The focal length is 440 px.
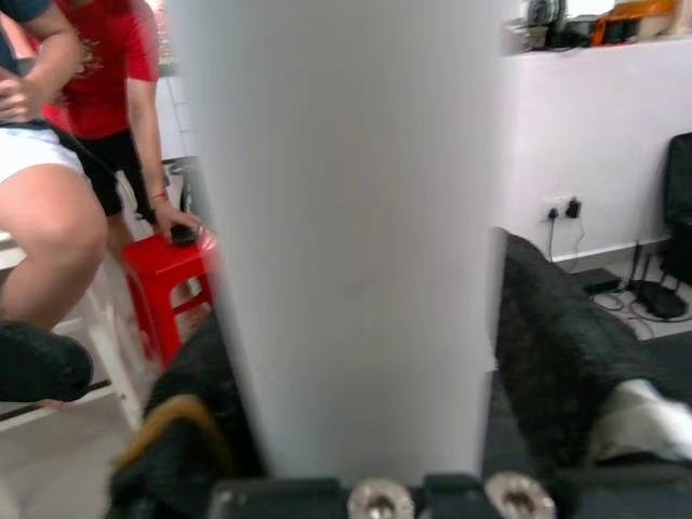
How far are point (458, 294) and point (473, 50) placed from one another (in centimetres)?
3.2

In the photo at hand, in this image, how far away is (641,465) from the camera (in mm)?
62

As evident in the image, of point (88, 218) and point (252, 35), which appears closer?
point (252, 35)

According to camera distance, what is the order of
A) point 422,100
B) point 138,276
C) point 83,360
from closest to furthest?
1. point 422,100
2. point 83,360
3. point 138,276

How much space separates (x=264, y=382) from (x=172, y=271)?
113.0 centimetres

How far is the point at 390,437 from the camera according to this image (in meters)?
0.062

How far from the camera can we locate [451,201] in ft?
0.188

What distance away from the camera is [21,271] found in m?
0.725

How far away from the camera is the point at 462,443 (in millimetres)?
65

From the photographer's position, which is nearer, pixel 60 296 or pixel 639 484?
pixel 639 484

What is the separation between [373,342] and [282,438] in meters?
0.020

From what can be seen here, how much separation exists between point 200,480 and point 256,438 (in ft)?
0.033

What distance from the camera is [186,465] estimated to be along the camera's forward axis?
0.214ft

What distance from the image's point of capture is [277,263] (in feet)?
0.203

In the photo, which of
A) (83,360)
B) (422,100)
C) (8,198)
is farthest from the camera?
(8,198)

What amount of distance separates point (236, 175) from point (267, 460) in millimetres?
43

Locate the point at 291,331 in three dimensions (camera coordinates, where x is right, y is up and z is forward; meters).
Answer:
(-0.008, -0.011, 0.063)

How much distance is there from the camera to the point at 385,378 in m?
0.062

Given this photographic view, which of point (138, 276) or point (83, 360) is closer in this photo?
point (83, 360)

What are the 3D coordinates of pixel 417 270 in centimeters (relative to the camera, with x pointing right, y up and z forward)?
(0.9, -0.2, 6.0)

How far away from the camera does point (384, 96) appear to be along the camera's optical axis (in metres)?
0.051

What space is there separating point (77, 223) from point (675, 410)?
829 mm

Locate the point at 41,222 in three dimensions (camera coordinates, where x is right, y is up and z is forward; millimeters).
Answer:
(-494, 57, 696)
